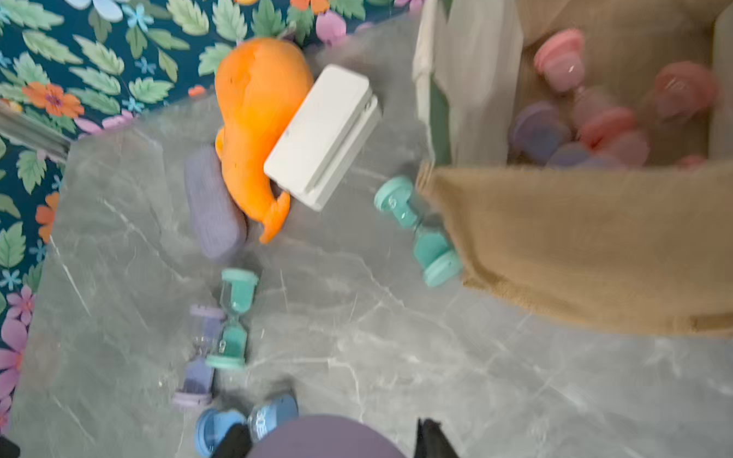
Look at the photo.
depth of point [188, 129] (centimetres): 54
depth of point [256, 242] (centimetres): 44
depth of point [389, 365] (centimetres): 36
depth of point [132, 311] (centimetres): 47
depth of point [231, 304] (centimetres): 40
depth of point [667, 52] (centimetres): 36
